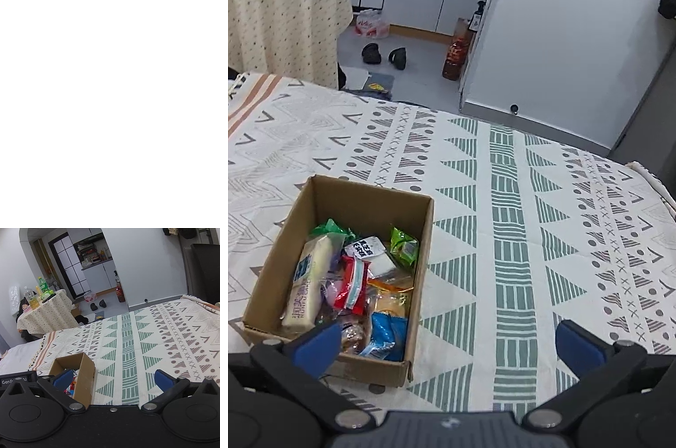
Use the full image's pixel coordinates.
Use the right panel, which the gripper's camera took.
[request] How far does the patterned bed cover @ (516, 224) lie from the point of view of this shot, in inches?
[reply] I'd estimate 21.4 inches.
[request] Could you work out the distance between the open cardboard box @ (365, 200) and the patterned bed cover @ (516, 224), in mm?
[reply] The distance is about 266 millimetres.
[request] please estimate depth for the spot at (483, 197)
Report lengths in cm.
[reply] I'd estimate 57.3 centimetres.
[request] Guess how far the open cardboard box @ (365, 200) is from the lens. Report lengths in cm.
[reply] Its depth is about 38.4 centimetres.
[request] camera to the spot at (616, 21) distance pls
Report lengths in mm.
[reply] Around 1238 millimetres.
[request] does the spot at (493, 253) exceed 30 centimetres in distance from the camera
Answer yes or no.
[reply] Yes.
